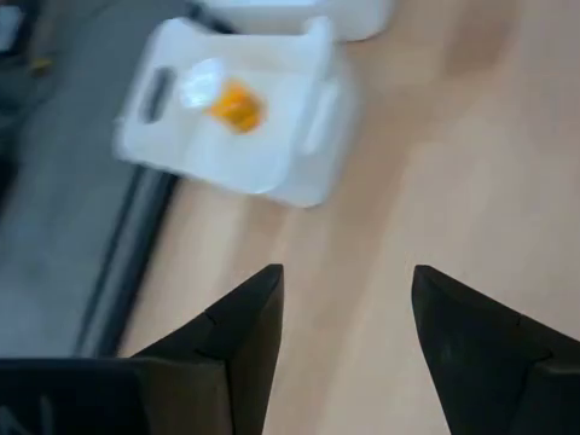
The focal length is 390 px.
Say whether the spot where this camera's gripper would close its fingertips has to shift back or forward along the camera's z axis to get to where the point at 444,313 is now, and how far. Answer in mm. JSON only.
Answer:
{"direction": "back", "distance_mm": 27}

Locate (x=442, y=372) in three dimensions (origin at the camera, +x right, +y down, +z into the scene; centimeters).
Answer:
(3.4, 3.4, 8.4)

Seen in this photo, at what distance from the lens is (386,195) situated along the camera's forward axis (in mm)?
317

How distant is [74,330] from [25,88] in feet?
6.078

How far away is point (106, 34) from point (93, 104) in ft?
1.522

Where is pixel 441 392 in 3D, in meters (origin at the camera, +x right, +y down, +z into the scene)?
(0.034, 0.039, 0.085)

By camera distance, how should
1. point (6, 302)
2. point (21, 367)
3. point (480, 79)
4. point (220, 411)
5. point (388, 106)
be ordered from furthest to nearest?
1. point (6, 302)
2. point (388, 106)
3. point (480, 79)
4. point (220, 411)
5. point (21, 367)

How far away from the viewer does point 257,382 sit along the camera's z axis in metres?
0.080

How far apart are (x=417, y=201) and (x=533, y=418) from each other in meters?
0.260

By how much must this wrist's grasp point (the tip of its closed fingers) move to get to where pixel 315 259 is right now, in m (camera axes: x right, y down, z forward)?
(0.006, 0.016, 0.228)

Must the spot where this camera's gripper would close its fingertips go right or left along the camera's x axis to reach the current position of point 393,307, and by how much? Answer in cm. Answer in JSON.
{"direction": "right", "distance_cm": 6.3}

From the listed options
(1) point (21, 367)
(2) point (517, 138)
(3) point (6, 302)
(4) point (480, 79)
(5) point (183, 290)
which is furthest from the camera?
(3) point (6, 302)

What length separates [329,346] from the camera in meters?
0.313

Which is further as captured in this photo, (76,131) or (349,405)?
(76,131)

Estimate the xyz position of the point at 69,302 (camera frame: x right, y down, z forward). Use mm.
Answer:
(-1087, 422, 1981)

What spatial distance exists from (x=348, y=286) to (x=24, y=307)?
2389mm

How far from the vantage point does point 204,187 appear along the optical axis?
16.66 inches

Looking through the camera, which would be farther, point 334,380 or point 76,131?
point 76,131

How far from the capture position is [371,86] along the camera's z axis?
0.346 metres

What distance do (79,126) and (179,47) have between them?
225.8 cm

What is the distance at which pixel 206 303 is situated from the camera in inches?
15.25

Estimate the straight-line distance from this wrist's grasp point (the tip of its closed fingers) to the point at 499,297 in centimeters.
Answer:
19.9

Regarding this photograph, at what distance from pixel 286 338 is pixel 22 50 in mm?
3486

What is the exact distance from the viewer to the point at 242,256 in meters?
0.378

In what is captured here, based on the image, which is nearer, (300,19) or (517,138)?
(517,138)

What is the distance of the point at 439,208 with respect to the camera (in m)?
0.292

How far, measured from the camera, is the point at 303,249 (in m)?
0.345
